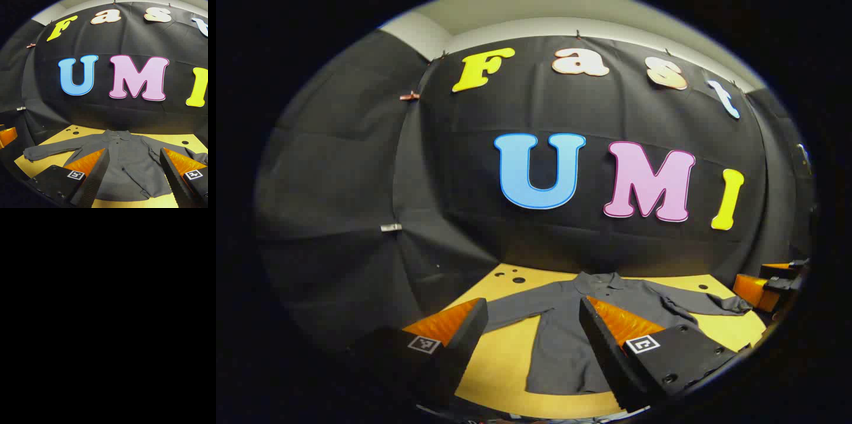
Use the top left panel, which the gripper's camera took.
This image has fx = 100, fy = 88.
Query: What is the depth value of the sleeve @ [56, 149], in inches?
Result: Approx. 21.4 in
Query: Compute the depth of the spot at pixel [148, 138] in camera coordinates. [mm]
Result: Approx. 643 mm
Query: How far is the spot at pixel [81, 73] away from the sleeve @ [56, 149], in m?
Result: Approx. 0.593 m
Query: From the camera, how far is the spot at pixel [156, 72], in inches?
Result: Approx. 21.0 in
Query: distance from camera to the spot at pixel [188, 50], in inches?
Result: Approx. 16.1 in
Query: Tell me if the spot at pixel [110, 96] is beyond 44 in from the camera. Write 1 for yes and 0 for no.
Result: 0
